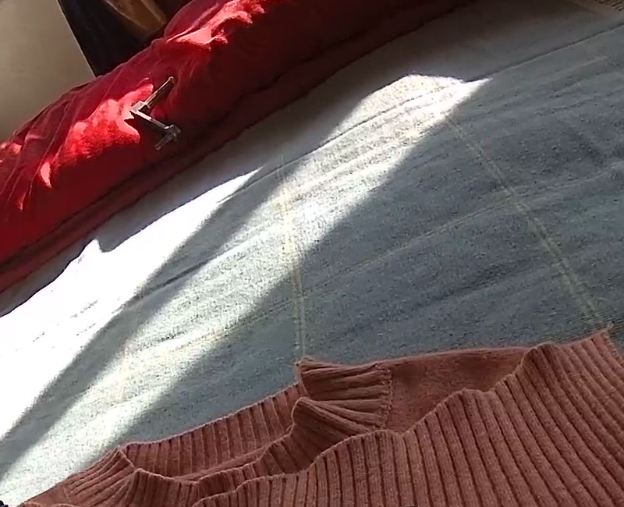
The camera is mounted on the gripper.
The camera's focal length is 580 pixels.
Along the camera's viewing axis, the spot at pixel (327, 498) is 9.0 in out.
From the viewpoint of this photo, the spot at pixel (384, 203) is 16.5 in away.
The estimated depth of the spot at pixel (438, 250) from the camera is 13.8 in.
The z-distance from the camera to the spot at pixel (528, 247) is 12.4 in.
The spot at pixel (546, 197) is at a depth of 13.5 in.
The range from the camera to the spot at pixel (391, 308) is 13.0 in.
The camera is separated from the spot at pixel (461, 245) by 13.5 in.
